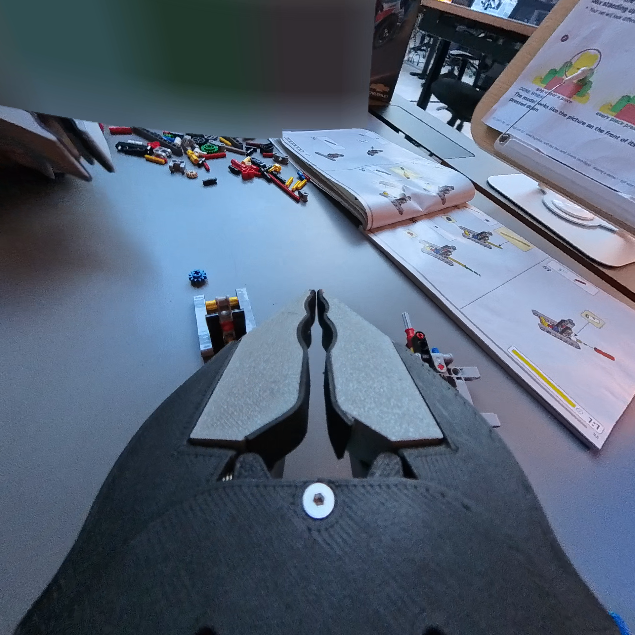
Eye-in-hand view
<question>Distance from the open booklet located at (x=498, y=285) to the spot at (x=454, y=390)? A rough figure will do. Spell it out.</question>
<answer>twenty-five centimetres</answer>
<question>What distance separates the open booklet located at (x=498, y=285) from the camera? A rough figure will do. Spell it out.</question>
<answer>twenty-eight centimetres</answer>
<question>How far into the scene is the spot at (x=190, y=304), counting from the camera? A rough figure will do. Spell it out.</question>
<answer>twenty-one centimetres</answer>
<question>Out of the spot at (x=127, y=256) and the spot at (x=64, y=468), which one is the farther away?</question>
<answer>the spot at (x=127, y=256)</answer>
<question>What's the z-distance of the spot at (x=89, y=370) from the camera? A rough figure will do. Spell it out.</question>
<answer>seventeen centimetres</answer>
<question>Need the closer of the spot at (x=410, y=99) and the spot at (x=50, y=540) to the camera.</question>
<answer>the spot at (x=50, y=540)</answer>
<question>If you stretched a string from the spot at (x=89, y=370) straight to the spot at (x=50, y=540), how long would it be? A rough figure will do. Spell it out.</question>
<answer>nine centimetres</answer>
